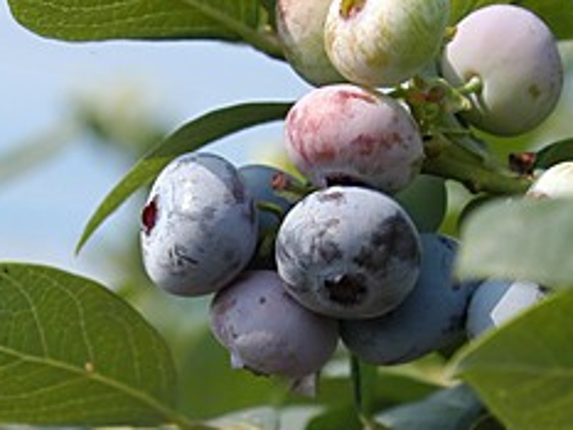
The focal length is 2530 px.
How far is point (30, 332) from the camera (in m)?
0.297
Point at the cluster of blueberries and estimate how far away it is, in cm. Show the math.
Pixel: (377, 180)
Endpoints: (170, 293), (559, 67)
Size in the image = √((559 - 170)² + (293 - 67)²) = 450 px
True size ≈ 5.0 cm
Distance = focal length × true size / size in the image = 2530 × 5.0 / 450 = 28.1 cm
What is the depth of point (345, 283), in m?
0.274
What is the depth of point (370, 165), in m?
0.280
